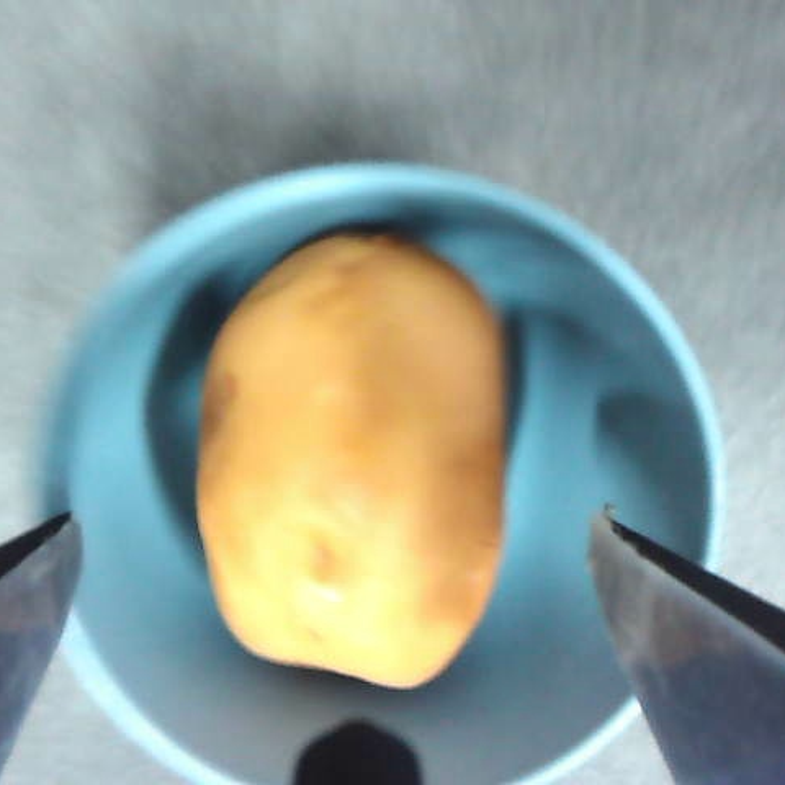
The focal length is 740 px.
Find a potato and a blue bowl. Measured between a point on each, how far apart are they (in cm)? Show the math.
Potato: pixel (352, 450), depth ~ 13.8 cm
Blue bowl: pixel (630, 426), depth ~ 15.1 cm
Offset across the image ~ 5.7 cm
Depth offset = 15.1 - 13.8 = 1.3 cm
Straight-line distance = sqrt(offset across the image**2 + depth offset**2) = sqrt(5.7**2 + 1.3**2) = 5.8 cm
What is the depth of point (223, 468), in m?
0.147
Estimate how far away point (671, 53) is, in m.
0.170
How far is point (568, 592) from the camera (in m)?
0.163
